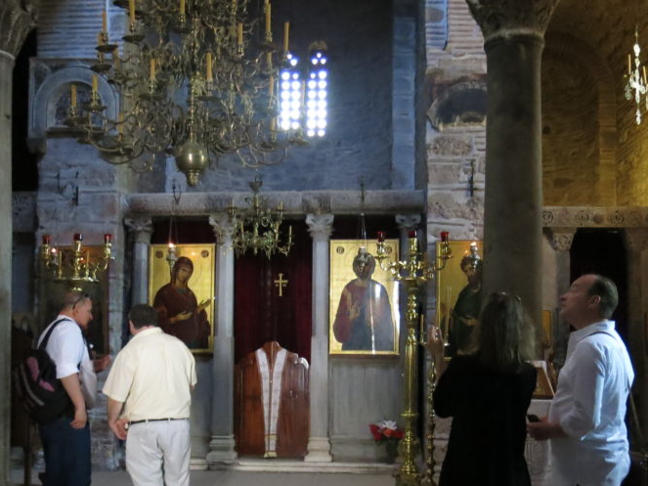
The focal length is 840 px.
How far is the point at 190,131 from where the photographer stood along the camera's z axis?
7.01m

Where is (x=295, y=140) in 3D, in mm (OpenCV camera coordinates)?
(-254, -921, 7627)

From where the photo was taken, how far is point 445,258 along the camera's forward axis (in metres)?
7.39

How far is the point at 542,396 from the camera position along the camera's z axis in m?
6.07

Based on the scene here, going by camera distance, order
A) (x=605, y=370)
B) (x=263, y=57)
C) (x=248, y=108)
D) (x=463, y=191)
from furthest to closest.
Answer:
1. (x=263, y=57)
2. (x=463, y=191)
3. (x=248, y=108)
4. (x=605, y=370)

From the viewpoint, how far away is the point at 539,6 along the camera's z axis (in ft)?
21.2

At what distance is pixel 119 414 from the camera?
6194mm

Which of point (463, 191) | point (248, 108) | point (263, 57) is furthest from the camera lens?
point (263, 57)

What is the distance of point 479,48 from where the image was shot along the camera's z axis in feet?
35.4

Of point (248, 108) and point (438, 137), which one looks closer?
point (248, 108)

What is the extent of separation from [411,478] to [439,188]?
14.2ft

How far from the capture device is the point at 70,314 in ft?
20.5

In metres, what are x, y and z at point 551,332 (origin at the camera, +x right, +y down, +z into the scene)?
(2.92, 1.15, 10.66)

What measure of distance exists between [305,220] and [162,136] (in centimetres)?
443

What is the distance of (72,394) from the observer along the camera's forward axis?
6.05m

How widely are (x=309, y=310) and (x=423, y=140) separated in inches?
108

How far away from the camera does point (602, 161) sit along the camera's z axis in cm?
1433

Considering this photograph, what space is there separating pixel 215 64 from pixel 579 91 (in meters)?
9.75

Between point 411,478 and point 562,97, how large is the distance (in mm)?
10338

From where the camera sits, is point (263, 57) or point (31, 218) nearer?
point (31, 218)

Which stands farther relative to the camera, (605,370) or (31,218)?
(31,218)

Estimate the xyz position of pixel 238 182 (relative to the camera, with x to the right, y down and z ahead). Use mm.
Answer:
(-1657, -1176, 16515)

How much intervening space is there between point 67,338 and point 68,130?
19.1 feet
